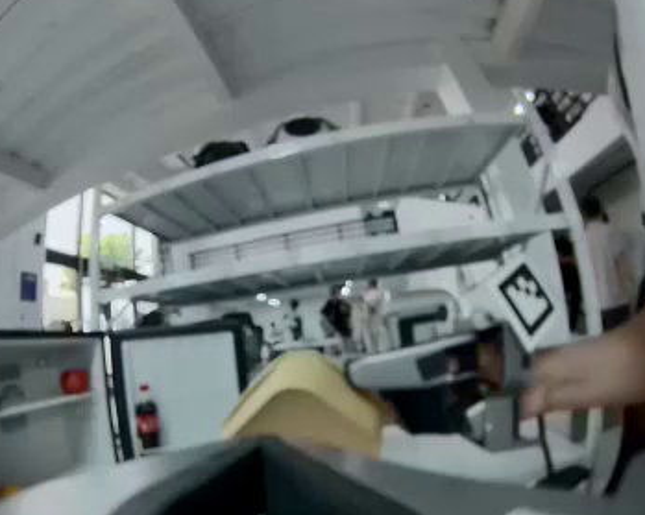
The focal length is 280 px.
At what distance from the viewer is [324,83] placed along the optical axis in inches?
69.41

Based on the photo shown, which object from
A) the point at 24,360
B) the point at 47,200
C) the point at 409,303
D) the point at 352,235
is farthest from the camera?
the point at 352,235

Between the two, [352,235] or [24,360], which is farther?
[352,235]

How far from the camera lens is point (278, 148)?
102.7cm

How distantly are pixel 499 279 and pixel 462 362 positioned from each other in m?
0.07

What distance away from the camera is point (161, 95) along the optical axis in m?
1.65

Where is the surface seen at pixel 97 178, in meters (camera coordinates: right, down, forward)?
(-1.824, -0.741, 1.836)

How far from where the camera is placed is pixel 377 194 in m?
1.57

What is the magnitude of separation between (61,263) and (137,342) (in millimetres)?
4803

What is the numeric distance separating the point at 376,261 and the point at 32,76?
90.76 inches

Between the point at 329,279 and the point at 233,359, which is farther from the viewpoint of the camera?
the point at 329,279

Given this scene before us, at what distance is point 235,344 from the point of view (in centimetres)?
81.2

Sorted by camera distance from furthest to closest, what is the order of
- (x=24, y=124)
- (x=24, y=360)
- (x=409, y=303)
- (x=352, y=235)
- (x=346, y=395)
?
(x=352, y=235)
(x=24, y=124)
(x=409, y=303)
(x=24, y=360)
(x=346, y=395)

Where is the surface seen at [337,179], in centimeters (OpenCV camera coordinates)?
(7.5, -36.8, 134.3)

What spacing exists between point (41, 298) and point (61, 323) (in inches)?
22.67

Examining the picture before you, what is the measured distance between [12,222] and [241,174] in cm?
315.8

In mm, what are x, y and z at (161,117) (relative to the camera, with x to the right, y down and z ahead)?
(-1160, -1123, 1816)

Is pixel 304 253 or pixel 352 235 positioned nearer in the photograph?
pixel 304 253

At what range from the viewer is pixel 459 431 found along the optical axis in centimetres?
21.7

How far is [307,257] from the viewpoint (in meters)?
0.93

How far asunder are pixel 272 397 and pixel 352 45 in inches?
82.65

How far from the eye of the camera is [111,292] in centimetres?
94.1

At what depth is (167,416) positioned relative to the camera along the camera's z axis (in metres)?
0.62
